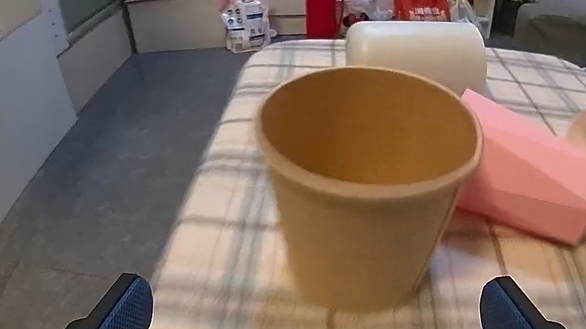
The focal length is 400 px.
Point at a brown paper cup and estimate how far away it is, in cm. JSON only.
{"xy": [371, 152], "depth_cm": 19.7}
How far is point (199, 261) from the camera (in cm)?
20.0
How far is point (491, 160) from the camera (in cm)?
19.0
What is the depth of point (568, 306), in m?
0.17
